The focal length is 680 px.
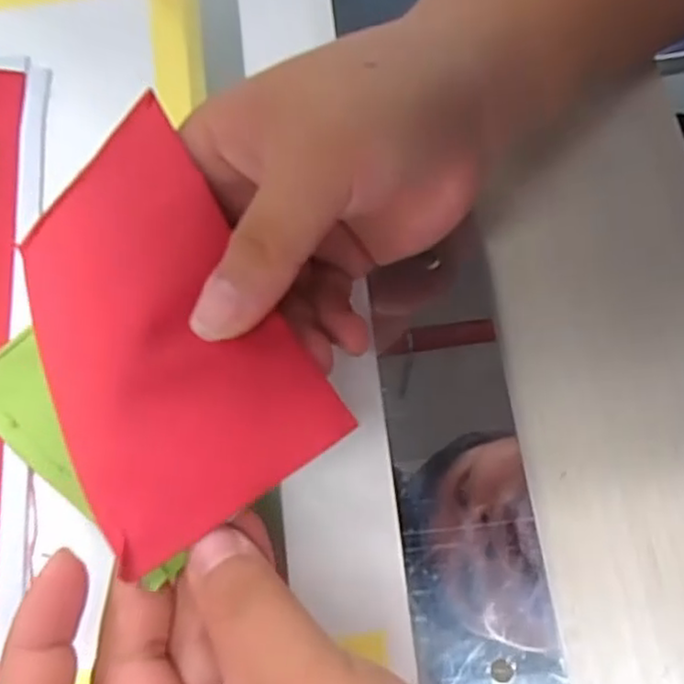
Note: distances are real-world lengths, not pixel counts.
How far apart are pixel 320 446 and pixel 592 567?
125mm

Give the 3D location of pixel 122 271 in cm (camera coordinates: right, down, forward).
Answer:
(-7.2, -2.3, 22.0)

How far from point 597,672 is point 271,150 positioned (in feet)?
0.698

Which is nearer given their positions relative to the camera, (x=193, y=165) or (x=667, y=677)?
(x=193, y=165)

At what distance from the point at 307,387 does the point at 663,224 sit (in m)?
0.211

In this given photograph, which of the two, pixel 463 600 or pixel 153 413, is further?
pixel 463 600

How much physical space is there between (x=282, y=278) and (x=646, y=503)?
0.565 ft

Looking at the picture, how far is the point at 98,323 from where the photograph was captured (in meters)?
0.216

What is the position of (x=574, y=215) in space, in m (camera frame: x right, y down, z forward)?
(0.107, -0.058, 0.310)

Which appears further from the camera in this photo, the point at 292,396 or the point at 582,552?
the point at 582,552

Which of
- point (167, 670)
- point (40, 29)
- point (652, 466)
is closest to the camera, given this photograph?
point (167, 670)

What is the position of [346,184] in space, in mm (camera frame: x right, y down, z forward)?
(1, -47, 202)

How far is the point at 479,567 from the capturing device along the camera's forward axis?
25.1cm

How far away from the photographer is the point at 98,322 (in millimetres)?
216

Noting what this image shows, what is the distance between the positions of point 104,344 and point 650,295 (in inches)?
9.27

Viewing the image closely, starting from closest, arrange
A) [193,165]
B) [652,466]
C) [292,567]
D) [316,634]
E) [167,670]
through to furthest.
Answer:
[316,634] < [167,670] < [193,165] < [292,567] < [652,466]

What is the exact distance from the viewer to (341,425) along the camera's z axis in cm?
20.8

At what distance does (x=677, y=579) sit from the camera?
0.258 meters

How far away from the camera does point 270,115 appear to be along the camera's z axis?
0.211 m

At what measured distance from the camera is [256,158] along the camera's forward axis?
8.50 inches

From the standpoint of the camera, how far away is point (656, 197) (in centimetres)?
32.6

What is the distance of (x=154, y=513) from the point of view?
0.651 ft

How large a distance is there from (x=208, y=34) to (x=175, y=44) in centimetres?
1.9
